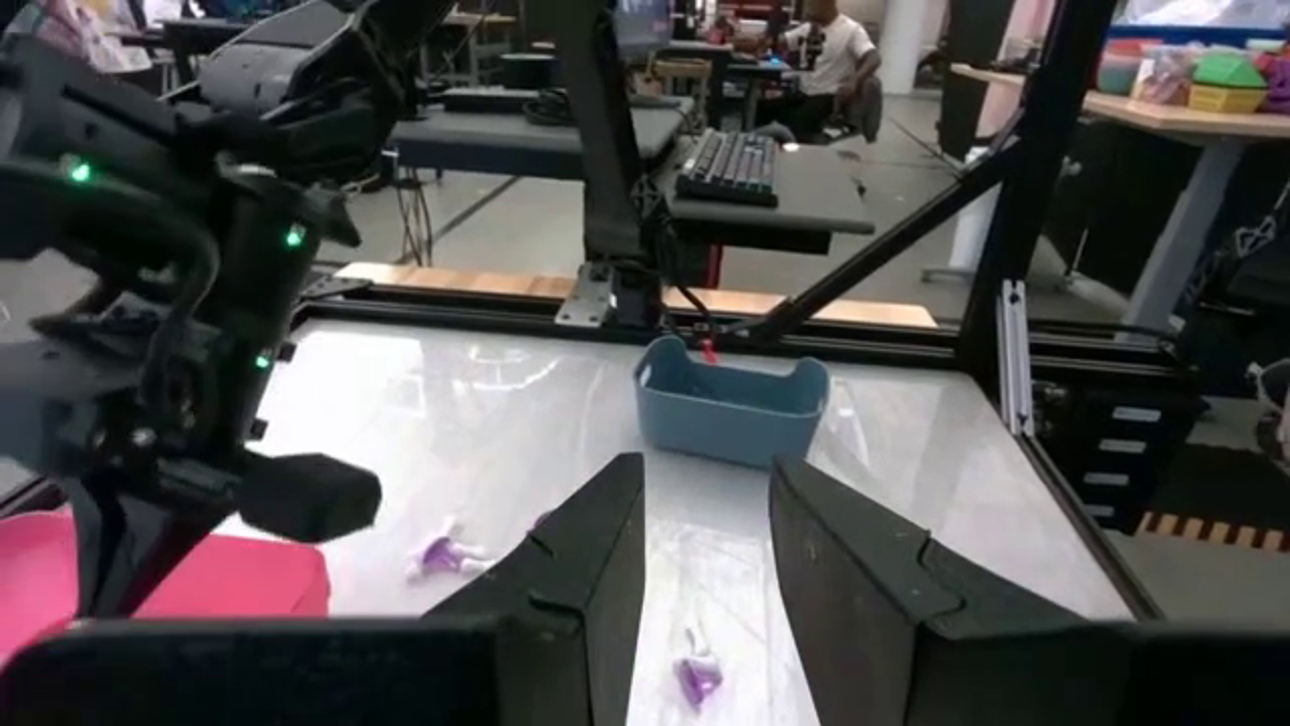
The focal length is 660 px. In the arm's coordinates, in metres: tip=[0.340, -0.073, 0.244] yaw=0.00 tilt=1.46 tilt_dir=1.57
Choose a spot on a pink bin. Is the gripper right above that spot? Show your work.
Pink bin: at (244, 577)
Spot straight below the gripper: below the image
Gap right in the image ≈ -0.213 m
Gap up in the image ≈ 0.169 m
Image right, in the arm's axes = (cos(yaw), sin(yaw)) = (cos(0.00), sin(0.00)) = (1.000, 0.000)
Image up, in the arm's axes = (-sin(yaw), cos(yaw)) = (0.000, 1.000)
Move = gap right · image right + gap up · image up = -0.213 · (1.000, 0.000) + 0.169 · (0.000, 1.000) = (-0.213, 0.169) m
New position = tip + move = (0.340, -0.073) + (-0.213, 0.169) = (0.127, 0.096) m
Distance to move = √((-0.213)² + 0.169²) = 0.272 m
Lined up (within 0.02 m)? 0.272 ≥ 0.02, so no
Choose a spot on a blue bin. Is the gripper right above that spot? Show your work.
Blue bin: at (732, 414)
Spot straight below the gripper: below the image
Gap right in the image ≈ 0.063 m
Gap up in the image ≈ 0.340 m
Image right, in the arm's axes = (cos(yaw), sin(yaw)) = (cos(0.00), sin(0.00)) = (1.000, 0.000)
Image up, in the arm's axes = (-sin(yaw), cos(yaw)) = (0.000, 1.000)
Move = gap right · image right + gap up · image up = 0.063 · (1.000, 0.000) + 0.340 · (0.000, 1.000) = (0.063, 0.340) m
New position = tip + move = (0.340, -0.073) + (0.063, 0.340) = (0.403, 0.267) m
Distance to move = √(0.063² + 0.340²) = 0.346 m
Lined up (within 0.02 m)? 0.346 ≥ 0.02, so no
